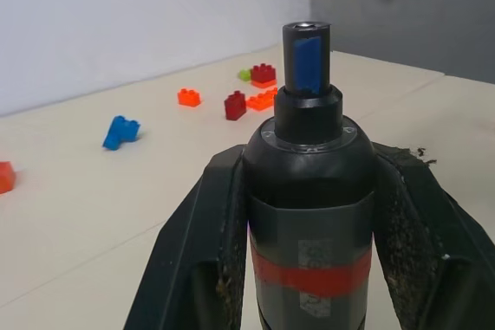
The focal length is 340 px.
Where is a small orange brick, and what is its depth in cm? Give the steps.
Location: (187, 96)
Opposite edges: (177, 96), (200, 99)
Size in pixels = √((200 - 177)² + (99 - 96)²) = 23 px
Physical size ≈ 3.7 cm
Depth = focal length × physical size / size in pixels = 340 × 3.7 / 23 = 54.7 cm
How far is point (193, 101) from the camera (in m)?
0.530
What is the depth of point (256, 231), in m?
0.086
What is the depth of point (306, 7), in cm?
93.0
